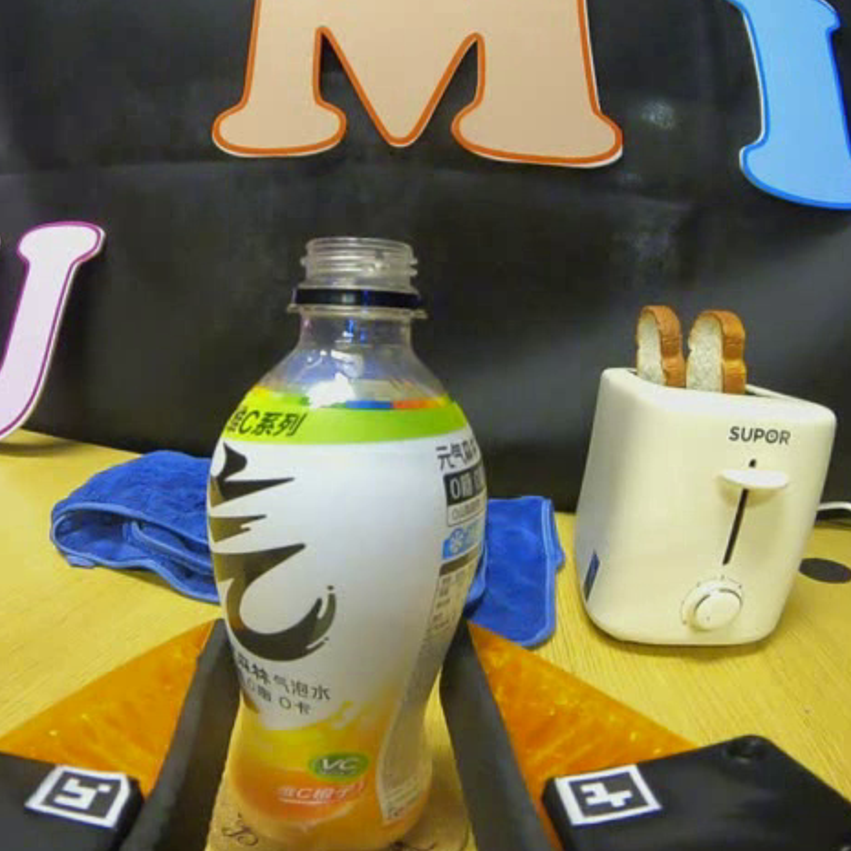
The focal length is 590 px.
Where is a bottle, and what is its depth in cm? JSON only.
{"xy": [341, 467], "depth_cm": 10.9}
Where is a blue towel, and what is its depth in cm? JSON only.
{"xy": [130, 522], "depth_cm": 38.8}
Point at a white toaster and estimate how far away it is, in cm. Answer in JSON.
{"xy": [707, 462], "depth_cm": 27.0}
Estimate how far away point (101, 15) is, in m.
0.534
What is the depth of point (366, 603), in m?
0.108
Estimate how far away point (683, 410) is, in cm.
27.7
